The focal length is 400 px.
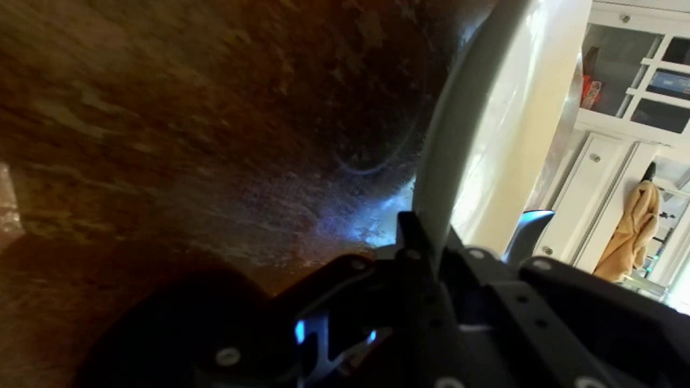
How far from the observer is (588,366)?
73 mm

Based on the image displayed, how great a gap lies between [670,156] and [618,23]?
619 millimetres

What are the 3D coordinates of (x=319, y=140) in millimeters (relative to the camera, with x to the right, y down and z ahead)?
(-13, -25, 180)

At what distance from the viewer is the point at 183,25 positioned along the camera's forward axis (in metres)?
0.116

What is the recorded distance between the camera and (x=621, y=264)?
1541 mm

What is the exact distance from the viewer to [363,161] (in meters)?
0.212

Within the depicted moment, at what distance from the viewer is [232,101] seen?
13.8 cm

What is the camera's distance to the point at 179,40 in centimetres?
11.7

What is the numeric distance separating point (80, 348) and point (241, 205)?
0.234ft

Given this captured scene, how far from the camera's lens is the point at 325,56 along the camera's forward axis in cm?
16.2

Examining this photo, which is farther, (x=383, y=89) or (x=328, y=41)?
(x=383, y=89)

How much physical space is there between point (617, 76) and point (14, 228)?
6.883ft

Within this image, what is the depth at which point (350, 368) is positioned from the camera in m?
0.117

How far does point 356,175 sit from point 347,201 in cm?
1.5

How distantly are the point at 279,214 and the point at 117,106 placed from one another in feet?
0.273

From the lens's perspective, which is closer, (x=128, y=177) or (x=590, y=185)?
(x=128, y=177)

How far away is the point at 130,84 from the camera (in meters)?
0.111

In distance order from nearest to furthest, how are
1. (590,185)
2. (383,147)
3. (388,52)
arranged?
(388,52) → (383,147) → (590,185)

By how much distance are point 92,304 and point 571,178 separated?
5.898ft

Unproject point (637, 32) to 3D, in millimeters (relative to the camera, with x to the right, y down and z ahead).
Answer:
(1230, -695, 1683)

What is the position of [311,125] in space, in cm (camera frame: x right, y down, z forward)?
(-1.6, -3.0, 17.2)

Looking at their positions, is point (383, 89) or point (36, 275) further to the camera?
point (383, 89)

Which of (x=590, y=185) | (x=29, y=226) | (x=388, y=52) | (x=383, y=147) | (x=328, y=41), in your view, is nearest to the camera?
(x=29, y=226)
